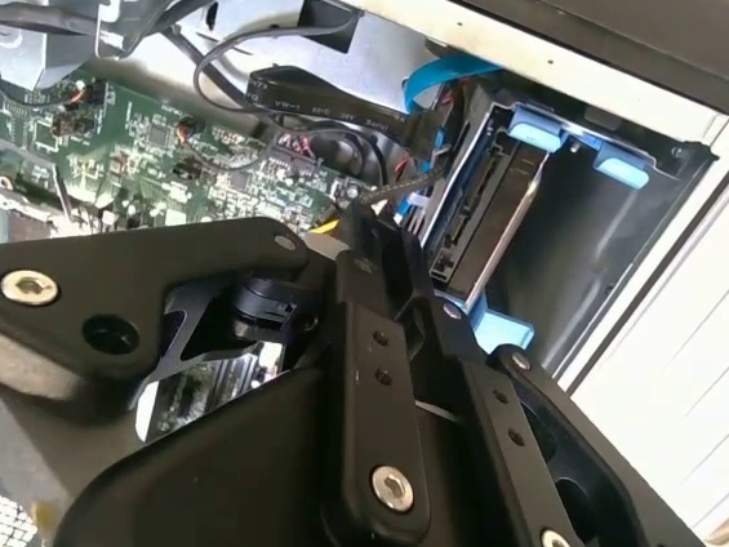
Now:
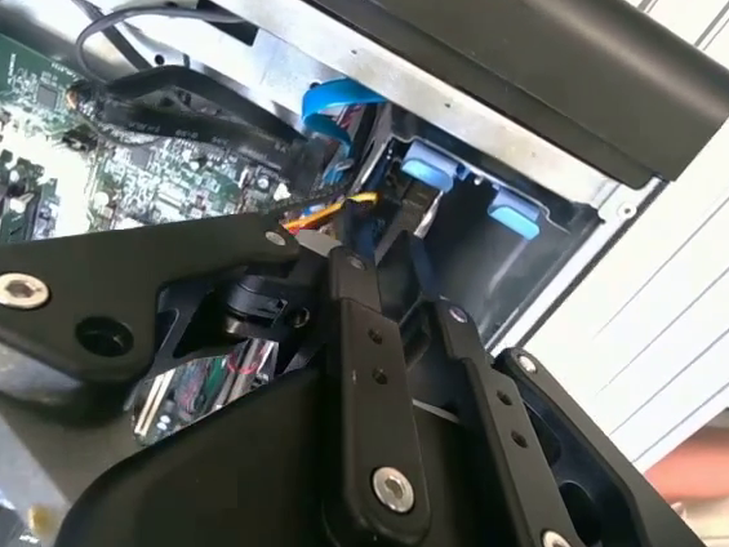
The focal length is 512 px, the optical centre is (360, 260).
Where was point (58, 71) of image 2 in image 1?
[167, 112]
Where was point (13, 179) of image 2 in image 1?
[130, 213]
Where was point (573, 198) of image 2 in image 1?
[683, 137]
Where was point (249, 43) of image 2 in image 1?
[344, 51]
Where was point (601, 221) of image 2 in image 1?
[715, 157]
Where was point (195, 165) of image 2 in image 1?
[289, 182]
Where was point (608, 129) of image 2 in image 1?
[714, 63]
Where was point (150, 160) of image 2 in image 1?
[248, 183]
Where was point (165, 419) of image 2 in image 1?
hidden
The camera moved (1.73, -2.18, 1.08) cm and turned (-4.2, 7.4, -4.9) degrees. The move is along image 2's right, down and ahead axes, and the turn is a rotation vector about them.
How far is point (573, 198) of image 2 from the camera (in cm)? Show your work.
Match in image 1: (683, 137)
Lens distortion: small
Without the rotation = (683, 137) rotated by (4.2, -7.4, 4.9) degrees = (612, 131)
Shift in y = 131 - 198 = -67 px
Pixels from centre = 131 - 260 = -129 px
Depth = (focal length * move down - pixels from centre * move ahead) / shift = (512 * (-2.18) - (-129) * 1.08) / (-67) = (-1116.16 - (-139.32)) / (-67) = -976.84 / (-67) = 14.6 cm
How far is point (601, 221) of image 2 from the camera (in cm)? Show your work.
Match in image 1: (715, 157)
Lens distortion: small
Without the rotation = (715, 157) rotated by (4.2, -7.4, 4.9) degrees = (637, 153)
Shift in y = 153 - 221 = -68 px
Pixels from centre = 153 - 260 = -107 px
Depth = (focal length * move down - pixels from centre * move ahead) / shift = (512 * (-2.18) - (-107) * 1.08) / (-68) = (-1116.16 - (-115.56)) / (-68) = -1000.6 / (-68) = 14.7 cm
